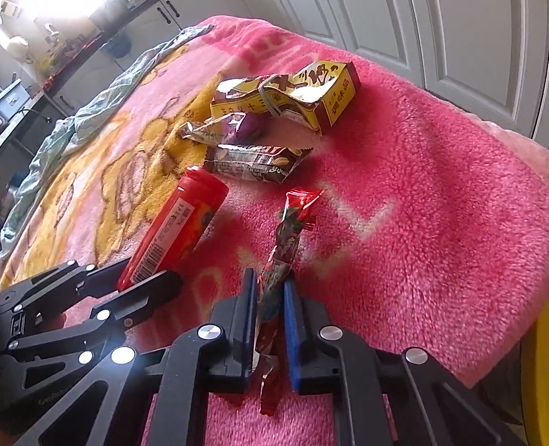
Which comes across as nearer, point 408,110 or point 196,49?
point 408,110

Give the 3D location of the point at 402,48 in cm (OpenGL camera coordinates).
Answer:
(41.3, 55.0, -69.1)

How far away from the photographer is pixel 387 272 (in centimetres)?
11.3

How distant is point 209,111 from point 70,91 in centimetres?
160.1

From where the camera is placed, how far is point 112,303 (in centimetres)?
12.3

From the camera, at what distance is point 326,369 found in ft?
0.230

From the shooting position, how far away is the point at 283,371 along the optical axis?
11.1cm

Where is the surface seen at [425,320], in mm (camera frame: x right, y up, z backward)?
(61, -40, -96)

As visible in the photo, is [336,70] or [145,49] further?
[145,49]

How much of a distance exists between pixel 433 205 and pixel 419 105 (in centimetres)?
7.7

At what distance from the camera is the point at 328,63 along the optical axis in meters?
0.159

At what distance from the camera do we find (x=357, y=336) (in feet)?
0.254

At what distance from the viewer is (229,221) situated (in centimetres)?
17.2

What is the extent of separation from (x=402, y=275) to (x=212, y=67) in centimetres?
33.7

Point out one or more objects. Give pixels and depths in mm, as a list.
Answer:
- thin red sachet (279, 270): 117 mm

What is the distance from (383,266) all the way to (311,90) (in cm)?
11.5

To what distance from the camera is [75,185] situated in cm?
35.1

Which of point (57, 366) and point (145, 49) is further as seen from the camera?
point (145, 49)
